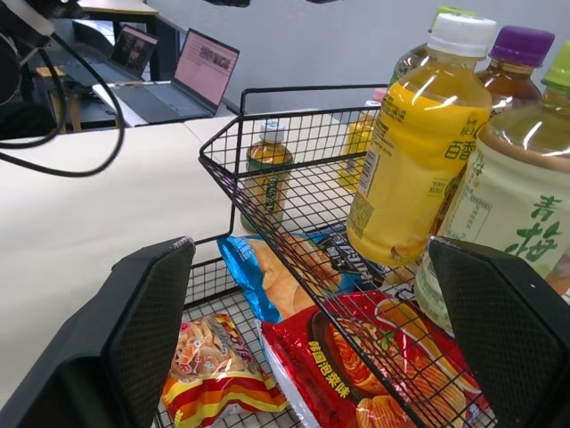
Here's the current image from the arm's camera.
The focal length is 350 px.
[request] What's the depth to point (220, 61)?
[reply] 114.6cm.
[request] distance from camera to point (120, 289)?
[reply] 6.7cm.
[request] Depth to point (14, 21), please.
[reply] 26.8cm.
[request] Is point (213, 329) farther from the camera than point (408, 253)? (Y/N)
[reply] Y.
[request] Say the depth of point (293, 388).
[reply] 26.6cm.
[request] Camera-to-point (548, 197) range?
[reply] 15.2cm.
[request] Judging from the image, how far is point (120, 289) from point (408, 253)?
[reply] 20.1cm.
[request] Say how far point (14, 21) is from point (220, 61).
[reply] 94.7cm.
